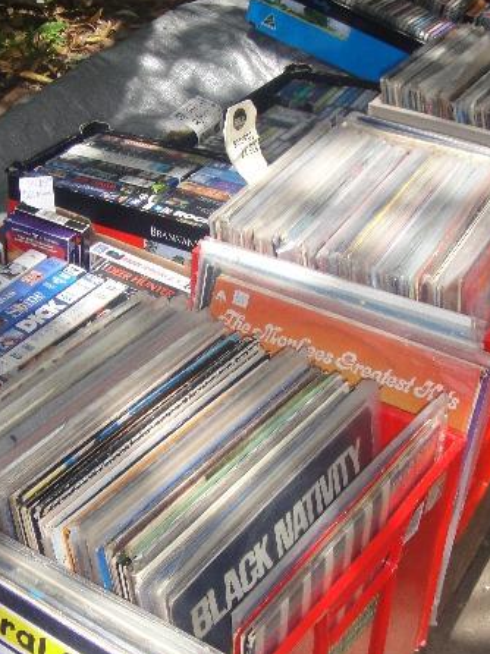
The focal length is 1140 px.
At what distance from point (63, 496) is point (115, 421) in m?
0.19

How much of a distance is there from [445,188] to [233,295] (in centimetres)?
52

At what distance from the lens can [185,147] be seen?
350 cm

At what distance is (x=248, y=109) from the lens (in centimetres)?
241

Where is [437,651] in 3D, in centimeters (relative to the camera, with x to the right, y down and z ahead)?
(46, 77, 272)

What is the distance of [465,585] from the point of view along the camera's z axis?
288 centimetres

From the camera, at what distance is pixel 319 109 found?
12.0 ft

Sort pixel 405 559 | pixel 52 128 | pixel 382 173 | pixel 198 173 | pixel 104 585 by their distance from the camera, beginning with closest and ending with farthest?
pixel 104 585
pixel 405 559
pixel 382 173
pixel 198 173
pixel 52 128

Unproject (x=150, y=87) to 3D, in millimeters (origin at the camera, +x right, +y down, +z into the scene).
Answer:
(-379, -957, 4585)

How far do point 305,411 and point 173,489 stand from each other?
0.96 feet

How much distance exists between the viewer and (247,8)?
5.08 meters

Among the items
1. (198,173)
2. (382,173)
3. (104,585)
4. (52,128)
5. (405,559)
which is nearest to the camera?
(104,585)

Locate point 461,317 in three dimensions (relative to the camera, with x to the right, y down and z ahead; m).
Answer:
(0.40, -0.02, 2.13)

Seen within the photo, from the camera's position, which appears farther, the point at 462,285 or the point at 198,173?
the point at 198,173

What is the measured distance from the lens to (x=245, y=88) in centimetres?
470

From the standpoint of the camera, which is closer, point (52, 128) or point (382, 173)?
point (382, 173)

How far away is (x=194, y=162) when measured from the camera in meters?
3.38

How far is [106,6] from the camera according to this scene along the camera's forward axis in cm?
543

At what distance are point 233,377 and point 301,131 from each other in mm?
1675

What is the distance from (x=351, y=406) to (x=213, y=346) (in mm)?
274

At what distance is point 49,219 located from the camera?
10.1 ft

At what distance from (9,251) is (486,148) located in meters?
1.31

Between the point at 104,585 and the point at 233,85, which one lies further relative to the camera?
the point at 233,85
